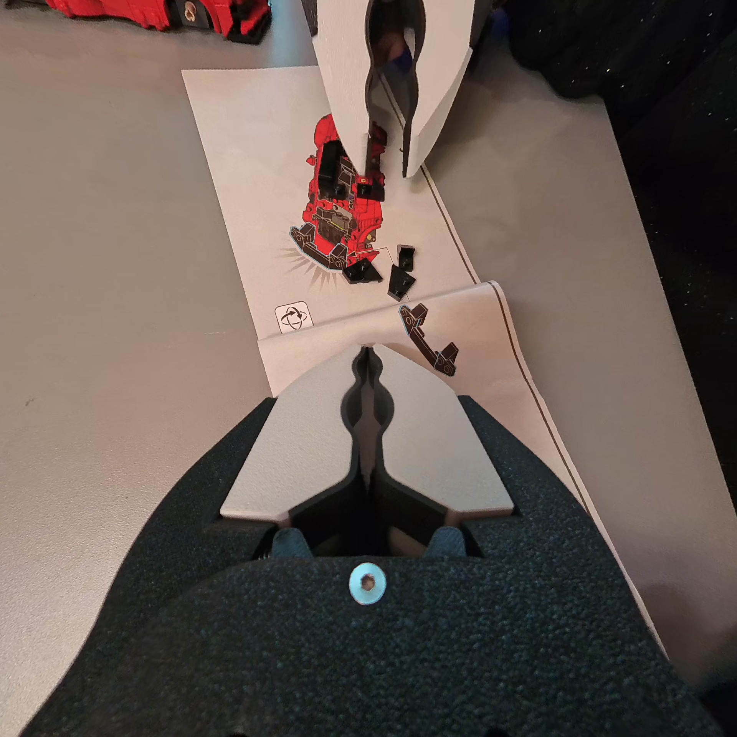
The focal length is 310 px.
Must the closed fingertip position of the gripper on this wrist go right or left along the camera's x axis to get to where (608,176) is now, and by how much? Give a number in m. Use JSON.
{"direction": "right", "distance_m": 0.171}

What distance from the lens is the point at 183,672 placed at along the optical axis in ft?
0.135

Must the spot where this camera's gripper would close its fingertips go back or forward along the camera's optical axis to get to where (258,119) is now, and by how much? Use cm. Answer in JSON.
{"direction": "forward", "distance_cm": 4.1}

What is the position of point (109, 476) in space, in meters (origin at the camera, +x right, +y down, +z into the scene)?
(-0.104, 0.044, 0.125)

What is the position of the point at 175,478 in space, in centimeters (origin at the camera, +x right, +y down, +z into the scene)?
(-8.0, 4.6, 12.8)

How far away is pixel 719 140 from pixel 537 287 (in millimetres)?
144

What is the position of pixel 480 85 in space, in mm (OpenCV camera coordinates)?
(82, -207, 226)

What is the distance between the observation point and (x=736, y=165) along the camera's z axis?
0.584 feet

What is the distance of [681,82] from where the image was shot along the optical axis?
214 mm

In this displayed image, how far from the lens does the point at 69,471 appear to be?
4.83 inches

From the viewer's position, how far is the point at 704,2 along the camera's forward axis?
0.637 ft

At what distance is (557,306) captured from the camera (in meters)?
0.183

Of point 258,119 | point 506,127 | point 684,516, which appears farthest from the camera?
point 506,127

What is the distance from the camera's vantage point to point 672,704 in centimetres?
4.1

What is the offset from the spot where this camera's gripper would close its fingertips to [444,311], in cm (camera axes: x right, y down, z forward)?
(3.9, -2.1, 1.4)

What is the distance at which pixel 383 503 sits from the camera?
0.074 m

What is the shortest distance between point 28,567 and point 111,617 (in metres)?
0.109

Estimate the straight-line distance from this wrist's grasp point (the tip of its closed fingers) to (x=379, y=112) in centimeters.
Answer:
17.0

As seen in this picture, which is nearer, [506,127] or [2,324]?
[2,324]

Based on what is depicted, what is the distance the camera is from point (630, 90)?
229mm

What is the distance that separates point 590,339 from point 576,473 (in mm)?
79

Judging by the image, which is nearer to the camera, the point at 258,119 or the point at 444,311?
the point at 444,311

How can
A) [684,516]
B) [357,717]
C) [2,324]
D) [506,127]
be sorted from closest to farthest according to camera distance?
[357,717] → [2,324] → [684,516] → [506,127]

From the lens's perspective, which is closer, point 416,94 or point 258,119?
point 416,94

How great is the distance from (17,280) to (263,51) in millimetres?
198

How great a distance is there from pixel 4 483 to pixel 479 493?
17.2cm

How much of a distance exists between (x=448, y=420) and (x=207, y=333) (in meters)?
0.120
